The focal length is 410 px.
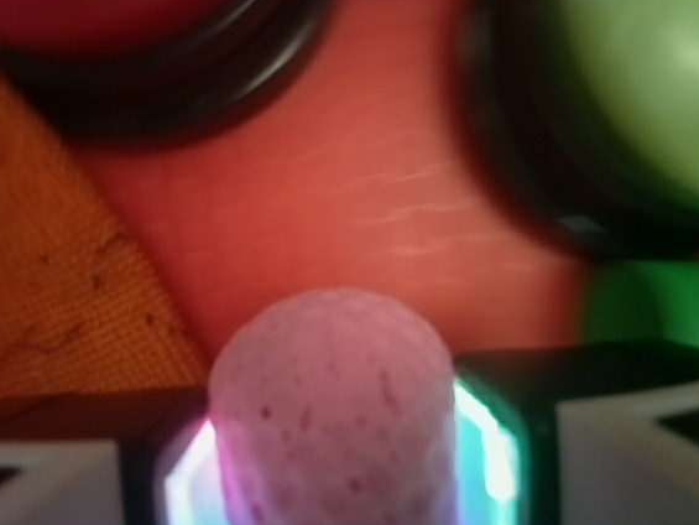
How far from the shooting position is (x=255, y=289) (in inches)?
3.36

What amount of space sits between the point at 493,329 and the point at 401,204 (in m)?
0.034

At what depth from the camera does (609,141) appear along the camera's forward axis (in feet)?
0.221

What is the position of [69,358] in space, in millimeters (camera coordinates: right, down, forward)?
(-54, 18, 74)

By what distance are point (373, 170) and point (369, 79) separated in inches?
0.75

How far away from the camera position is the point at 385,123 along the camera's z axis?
3.41 inches

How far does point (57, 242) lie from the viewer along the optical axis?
7.0 cm

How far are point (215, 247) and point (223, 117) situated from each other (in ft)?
0.086

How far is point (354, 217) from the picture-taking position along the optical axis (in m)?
0.086

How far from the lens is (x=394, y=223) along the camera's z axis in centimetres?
8.7

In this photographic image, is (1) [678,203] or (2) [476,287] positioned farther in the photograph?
(2) [476,287]

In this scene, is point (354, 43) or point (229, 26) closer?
point (229, 26)

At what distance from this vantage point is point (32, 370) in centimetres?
7.3

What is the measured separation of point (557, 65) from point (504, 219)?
32mm

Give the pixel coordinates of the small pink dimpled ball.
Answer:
(329, 427)

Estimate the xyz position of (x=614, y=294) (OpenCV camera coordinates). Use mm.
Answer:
(52, 6, 79)

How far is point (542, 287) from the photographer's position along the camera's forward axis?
9.0cm
